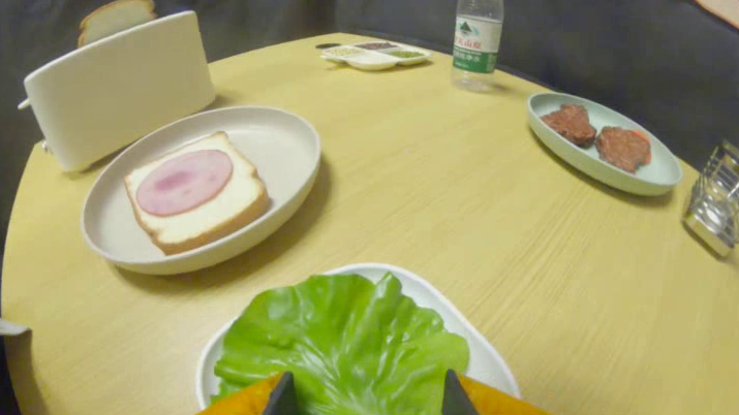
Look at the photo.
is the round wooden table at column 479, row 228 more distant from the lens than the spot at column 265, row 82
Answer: No.
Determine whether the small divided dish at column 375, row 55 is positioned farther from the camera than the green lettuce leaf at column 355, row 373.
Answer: Yes.
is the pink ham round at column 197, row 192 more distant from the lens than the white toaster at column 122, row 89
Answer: No.
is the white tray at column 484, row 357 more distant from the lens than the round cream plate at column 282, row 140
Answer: No.
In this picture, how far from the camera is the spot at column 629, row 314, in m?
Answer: ~0.172 meters.
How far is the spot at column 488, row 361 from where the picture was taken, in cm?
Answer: ~15.2 centimeters.
